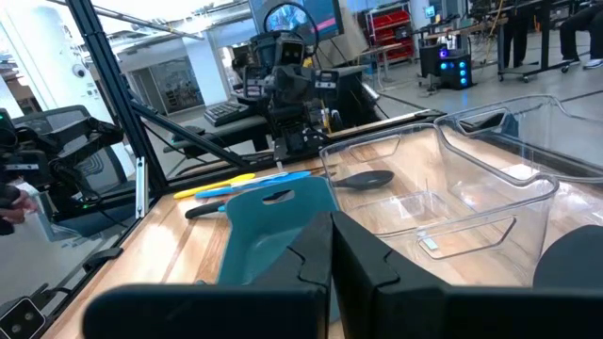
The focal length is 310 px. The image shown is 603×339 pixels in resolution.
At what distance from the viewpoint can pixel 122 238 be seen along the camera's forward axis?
578 mm

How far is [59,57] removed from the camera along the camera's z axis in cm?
333.5

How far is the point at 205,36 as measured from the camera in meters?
4.498

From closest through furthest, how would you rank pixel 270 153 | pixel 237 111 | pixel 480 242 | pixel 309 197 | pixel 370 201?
pixel 480 242, pixel 309 197, pixel 370 201, pixel 270 153, pixel 237 111

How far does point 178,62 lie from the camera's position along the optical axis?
4.469 meters

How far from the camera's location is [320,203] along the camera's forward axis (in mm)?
430

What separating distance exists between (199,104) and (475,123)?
4.619 m

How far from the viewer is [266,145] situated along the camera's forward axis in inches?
42.86

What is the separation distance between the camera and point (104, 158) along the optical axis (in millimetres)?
2021

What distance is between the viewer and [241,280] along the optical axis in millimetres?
379

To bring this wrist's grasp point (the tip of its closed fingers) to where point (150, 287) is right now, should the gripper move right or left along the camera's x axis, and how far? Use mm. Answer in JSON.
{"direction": "left", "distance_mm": 28}

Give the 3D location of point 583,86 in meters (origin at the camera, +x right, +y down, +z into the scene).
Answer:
(3.091, -0.931, 3.323)

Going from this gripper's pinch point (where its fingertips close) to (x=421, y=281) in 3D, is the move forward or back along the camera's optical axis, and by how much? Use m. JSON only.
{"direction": "back", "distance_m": 0.051}

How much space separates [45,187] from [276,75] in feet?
2.103

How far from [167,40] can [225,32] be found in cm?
83.8

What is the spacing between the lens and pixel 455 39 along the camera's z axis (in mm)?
4599

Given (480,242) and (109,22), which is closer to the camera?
(480,242)

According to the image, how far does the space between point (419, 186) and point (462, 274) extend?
0.205 meters

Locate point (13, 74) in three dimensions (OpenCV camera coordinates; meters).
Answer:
(-3.117, -1.041, 3.282)

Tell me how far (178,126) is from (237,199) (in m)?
0.372

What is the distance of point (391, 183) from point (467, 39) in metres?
5.059

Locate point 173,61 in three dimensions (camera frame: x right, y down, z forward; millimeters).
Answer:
(-1878, -1605, 4458)

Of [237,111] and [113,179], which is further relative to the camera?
[113,179]

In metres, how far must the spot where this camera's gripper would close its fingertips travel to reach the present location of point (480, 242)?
0.311

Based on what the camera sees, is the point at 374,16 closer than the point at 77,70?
No

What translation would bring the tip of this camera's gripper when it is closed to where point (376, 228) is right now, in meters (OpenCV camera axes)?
(0.092, 0.060, 0.310)

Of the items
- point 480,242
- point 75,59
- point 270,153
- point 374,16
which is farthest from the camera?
point 374,16
